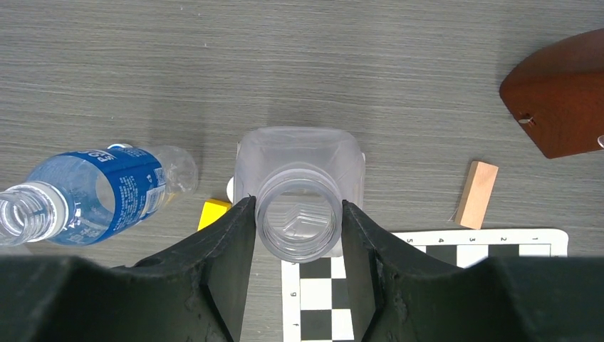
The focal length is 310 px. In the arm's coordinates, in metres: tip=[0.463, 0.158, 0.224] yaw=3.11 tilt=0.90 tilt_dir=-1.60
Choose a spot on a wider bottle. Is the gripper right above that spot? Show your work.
Wider bottle: at (93, 190)
Where the gripper would land: (297, 205)
Gap right in the picture ≈ -0.120 m
Gap up in the picture ≈ 0.006 m
Picture right, in the arm's axes = (cos(yaw), sin(yaw)) = (cos(3.11), sin(3.11)) = (-1.000, 0.032)
Picture up, in the arm's axes = (-sin(yaw), cos(yaw)) = (-0.032, -1.000)
Move = gap right * picture right + gap up * picture up = -0.120 * (-1.000, 0.032) + 0.006 * (-0.032, -1.000) = (0.120, -0.010) m
Goal = tip + move = (0.463, 0.158) + (0.120, -0.010) = (0.583, 0.148) m
Distance to move = sqrt(0.120^2 + (-0.010)^2) = 0.120 m
Lined up (within 0.02 m)? 0.120 >= 0.02, so no
